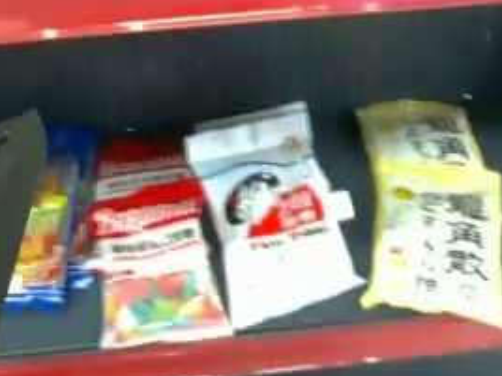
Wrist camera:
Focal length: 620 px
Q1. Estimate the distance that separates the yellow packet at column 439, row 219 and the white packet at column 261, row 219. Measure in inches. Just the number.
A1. 7.4

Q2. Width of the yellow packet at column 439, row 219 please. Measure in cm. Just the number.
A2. 12.6

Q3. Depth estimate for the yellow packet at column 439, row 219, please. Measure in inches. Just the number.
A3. 25.6

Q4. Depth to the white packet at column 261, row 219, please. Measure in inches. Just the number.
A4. 25.2

